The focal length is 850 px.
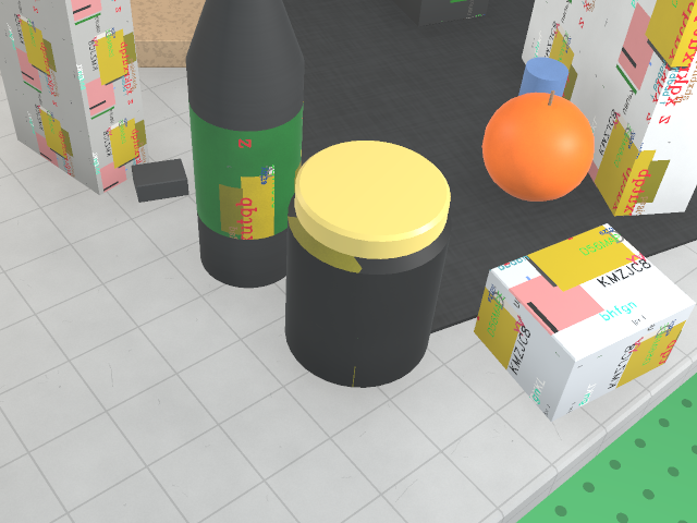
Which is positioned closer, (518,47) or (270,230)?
(270,230)

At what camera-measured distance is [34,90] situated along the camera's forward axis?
546 millimetres

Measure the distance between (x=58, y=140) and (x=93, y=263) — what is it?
3.72 inches

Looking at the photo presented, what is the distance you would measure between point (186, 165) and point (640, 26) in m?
0.31

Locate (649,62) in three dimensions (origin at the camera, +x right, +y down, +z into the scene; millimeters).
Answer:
(187, -123, 521)

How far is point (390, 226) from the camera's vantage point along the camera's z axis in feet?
1.28

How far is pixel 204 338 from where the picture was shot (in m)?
0.49

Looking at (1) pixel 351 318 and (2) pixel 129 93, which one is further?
(2) pixel 129 93

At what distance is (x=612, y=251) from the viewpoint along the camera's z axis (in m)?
0.48

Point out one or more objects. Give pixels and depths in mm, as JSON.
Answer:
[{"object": "block", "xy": [160, 180], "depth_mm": 559}, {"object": "box", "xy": [579, 318], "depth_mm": 442}, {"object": "jar", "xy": [365, 262], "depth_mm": 396}]

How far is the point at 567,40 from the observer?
63.2 centimetres

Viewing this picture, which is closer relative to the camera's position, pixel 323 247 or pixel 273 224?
pixel 323 247

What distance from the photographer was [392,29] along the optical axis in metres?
0.74

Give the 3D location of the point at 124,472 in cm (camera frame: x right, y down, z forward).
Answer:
(-10.9, 10.3, 42.3)

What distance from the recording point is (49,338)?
479mm

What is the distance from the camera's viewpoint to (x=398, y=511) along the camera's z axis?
416 mm

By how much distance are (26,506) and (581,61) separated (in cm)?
46.0

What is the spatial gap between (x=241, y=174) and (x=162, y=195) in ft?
0.42
